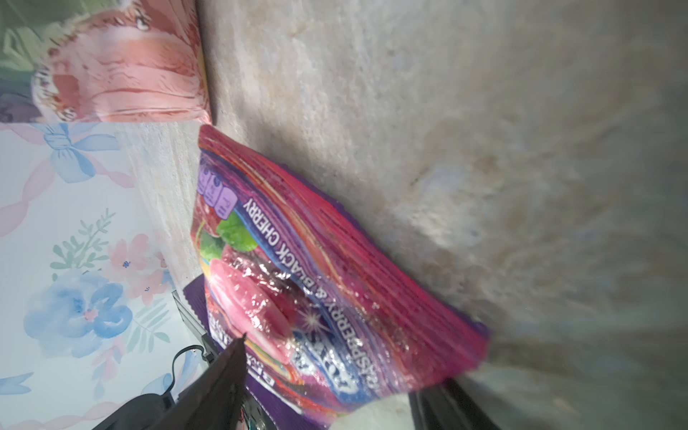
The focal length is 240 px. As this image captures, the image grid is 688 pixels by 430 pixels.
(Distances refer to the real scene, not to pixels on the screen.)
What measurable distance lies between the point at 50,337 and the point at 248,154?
61.9cm

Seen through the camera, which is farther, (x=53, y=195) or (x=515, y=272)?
(x=53, y=195)

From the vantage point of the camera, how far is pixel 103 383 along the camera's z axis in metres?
0.49

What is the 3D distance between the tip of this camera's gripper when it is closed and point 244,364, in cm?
2.9

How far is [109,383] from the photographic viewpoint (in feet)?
1.62

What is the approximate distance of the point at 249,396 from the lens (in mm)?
288

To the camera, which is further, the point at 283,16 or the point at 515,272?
the point at 283,16

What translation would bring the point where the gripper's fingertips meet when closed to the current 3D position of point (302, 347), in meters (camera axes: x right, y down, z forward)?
(-0.007, -0.006, -0.007)

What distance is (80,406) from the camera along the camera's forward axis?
46.4cm

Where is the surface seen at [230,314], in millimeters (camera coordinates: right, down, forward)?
(-41, 40, 104)

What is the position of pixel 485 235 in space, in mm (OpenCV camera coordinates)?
(43, 5, 65)

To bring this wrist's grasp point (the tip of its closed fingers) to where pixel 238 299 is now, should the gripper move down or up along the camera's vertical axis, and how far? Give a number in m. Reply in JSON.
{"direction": "up", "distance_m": 0.019}

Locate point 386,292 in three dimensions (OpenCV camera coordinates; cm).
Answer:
(1.8, 2.2, 7.3)

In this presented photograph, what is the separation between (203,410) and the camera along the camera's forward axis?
6.1 centimetres

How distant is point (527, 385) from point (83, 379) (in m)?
0.70

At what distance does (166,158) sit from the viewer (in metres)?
0.25

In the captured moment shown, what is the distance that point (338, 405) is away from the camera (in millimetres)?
97

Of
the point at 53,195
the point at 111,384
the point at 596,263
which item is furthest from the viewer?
the point at 111,384

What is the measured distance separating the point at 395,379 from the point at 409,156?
6.4 cm

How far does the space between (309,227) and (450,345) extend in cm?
5.3

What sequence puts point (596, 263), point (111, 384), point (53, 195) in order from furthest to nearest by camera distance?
point (111, 384)
point (53, 195)
point (596, 263)

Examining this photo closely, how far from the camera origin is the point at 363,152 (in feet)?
0.27

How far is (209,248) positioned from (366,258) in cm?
6.3

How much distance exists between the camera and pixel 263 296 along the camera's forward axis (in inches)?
3.52

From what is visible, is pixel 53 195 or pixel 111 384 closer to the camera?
pixel 53 195

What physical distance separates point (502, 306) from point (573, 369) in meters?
0.02

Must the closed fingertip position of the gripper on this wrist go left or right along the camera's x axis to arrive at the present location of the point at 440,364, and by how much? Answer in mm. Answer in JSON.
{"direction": "right", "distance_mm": 34}
